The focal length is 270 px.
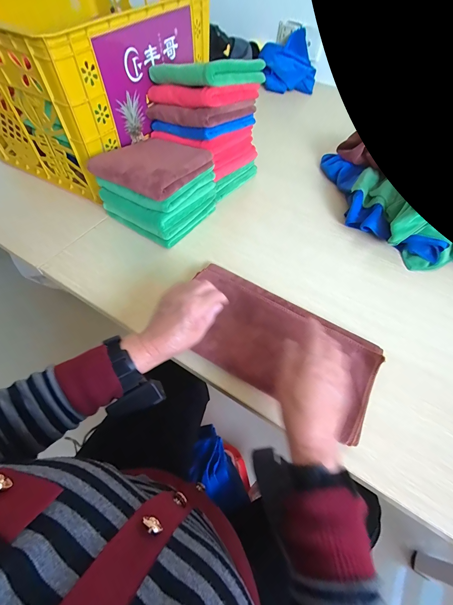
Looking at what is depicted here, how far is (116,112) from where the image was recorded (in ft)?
1.735

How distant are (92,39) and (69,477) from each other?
629mm

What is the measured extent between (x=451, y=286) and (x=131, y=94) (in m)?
0.744

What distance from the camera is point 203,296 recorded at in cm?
37.2

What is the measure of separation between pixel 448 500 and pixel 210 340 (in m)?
0.367

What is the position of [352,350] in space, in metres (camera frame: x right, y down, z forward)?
(0.198, 0.075, 0.423)

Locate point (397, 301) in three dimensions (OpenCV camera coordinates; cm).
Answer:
(32.9, -0.2, 51.8)

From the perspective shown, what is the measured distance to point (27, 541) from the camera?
0.152 m

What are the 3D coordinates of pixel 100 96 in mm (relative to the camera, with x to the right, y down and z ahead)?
(-230, -374, 491)

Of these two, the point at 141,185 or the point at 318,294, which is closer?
the point at 141,185

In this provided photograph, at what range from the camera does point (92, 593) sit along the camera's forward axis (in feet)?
0.477

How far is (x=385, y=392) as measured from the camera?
409mm

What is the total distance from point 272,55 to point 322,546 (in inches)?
59.88

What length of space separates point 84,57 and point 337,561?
725 millimetres

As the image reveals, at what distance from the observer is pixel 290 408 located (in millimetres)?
291

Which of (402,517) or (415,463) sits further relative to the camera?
(402,517)

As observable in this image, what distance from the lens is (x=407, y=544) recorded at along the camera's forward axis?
93.0 centimetres

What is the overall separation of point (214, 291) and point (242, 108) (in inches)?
17.54

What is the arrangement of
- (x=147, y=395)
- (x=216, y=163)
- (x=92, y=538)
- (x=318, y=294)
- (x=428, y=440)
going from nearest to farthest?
(x=92, y=538)
(x=147, y=395)
(x=428, y=440)
(x=318, y=294)
(x=216, y=163)

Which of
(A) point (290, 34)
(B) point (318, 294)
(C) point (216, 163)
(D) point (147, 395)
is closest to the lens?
(D) point (147, 395)

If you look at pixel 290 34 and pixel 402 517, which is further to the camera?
pixel 290 34

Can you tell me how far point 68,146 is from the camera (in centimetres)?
54.7

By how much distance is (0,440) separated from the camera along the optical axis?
0.277 m
